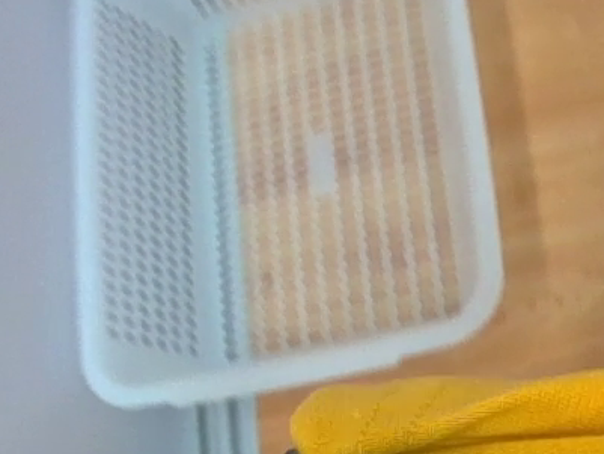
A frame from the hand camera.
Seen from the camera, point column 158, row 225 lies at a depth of 26.9 inches.
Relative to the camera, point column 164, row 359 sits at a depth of 25.1 inches.
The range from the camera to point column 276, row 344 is 26.1 inches.
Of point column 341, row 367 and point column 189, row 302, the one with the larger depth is point column 189, row 302.
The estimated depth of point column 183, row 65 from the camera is 29.8 inches.
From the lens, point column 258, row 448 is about 25.6 inches away.
